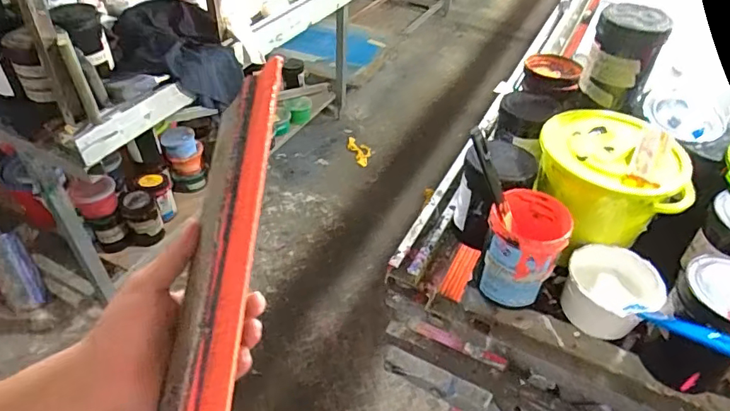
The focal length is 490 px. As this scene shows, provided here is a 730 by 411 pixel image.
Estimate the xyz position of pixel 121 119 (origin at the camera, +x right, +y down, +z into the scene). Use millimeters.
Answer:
(-515, -182, 1044)

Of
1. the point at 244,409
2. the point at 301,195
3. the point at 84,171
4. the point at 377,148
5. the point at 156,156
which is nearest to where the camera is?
the point at 84,171

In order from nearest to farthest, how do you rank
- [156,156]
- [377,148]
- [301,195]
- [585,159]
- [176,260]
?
[176,260] → [585,159] → [156,156] → [301,195] → [377,148]

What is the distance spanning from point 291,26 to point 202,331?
121.5cm

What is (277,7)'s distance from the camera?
4.565 ft

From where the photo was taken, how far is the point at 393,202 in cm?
193.1

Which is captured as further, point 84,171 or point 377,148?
point 377,148

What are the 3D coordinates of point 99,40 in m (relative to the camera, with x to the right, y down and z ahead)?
(-0.604, -0.377, 1.125)

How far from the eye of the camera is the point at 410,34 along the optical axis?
243.9 centimetres

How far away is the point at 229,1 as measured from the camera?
1.448m

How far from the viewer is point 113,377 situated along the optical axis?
346 mm

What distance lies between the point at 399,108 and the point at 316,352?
1.252m

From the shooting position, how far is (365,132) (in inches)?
86.98

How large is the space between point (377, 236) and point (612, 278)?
3.791 ft

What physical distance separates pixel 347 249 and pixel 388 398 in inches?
22.26

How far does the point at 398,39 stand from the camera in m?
2.453

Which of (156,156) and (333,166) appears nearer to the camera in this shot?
(156,156)

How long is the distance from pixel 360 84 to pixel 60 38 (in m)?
1.463

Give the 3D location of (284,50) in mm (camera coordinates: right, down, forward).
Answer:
(-350, -675, 2152)

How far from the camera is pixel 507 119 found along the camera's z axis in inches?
34.30

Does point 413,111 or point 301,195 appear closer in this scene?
point 301,195

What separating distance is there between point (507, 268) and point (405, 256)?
170 mm

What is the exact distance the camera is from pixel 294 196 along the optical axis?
1.942 metres
